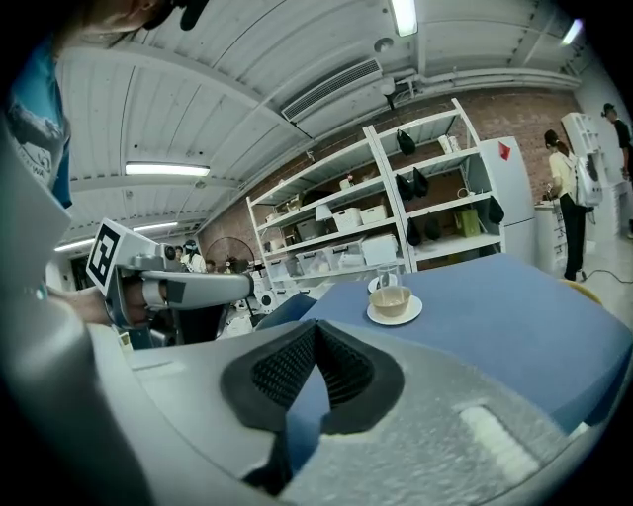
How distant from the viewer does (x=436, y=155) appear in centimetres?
138.0

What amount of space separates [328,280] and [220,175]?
2.911 metres

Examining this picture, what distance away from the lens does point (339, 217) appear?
1.584 meters

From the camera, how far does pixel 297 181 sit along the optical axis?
183.4 cm

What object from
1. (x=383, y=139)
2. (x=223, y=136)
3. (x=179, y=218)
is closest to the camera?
(x=383, y=139)

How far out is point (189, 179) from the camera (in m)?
2.055

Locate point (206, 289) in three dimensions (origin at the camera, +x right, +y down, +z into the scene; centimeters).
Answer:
(-9.4, 3.5, 10.8)

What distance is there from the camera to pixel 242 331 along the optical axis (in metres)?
1.796

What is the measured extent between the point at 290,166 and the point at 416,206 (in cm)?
208.1

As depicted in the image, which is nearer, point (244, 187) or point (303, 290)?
point (303, 290)

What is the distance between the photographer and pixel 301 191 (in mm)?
2285

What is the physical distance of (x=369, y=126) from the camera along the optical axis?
1189 millimetres

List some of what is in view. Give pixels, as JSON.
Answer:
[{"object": "bowl", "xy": [391, 301]}]

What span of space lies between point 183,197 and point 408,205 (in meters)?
4.361

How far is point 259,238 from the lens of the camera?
2201 millimetres

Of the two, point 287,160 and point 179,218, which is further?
point 179,218

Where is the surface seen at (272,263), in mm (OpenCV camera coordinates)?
(-645, 224, 2145)

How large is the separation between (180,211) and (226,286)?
4934mm
